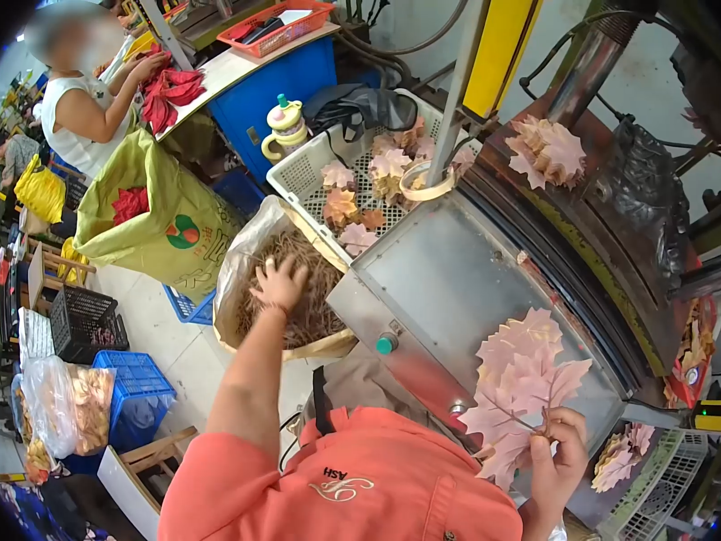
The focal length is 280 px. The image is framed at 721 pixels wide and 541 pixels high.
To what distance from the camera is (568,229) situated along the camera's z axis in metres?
0.285

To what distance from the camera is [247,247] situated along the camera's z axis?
22.22 inches

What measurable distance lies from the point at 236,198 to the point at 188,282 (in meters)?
0.527

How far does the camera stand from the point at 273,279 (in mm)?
525

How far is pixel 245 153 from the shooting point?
0.801 meters

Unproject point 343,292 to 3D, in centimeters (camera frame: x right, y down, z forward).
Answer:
(-2.5, 3.1, 39.6)

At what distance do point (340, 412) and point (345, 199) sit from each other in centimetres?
50.9

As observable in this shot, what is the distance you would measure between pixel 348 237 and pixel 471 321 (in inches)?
15.43

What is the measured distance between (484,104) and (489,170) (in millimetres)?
161

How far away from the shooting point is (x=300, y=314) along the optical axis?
541mm

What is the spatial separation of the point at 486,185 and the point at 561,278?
170 millimetres

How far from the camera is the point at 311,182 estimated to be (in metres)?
0.764

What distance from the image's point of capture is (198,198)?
0.696 meters

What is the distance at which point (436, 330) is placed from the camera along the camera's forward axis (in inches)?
14.06

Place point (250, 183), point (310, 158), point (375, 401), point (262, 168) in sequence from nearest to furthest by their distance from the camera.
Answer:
point (375, 401), point (310, 158), point (262, 168), point (250, 183)

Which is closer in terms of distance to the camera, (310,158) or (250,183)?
(310,158)

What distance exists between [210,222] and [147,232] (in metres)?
0.226

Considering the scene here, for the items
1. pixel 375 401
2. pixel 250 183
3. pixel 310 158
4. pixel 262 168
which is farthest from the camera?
pixel 250 183

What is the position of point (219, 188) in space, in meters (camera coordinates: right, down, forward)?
(-0.675, -0.394, 1.163)

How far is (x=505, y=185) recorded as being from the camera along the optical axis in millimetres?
340

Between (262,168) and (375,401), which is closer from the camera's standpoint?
(375,401)

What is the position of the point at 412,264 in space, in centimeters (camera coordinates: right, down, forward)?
(7.3, -0.8, 38.4)
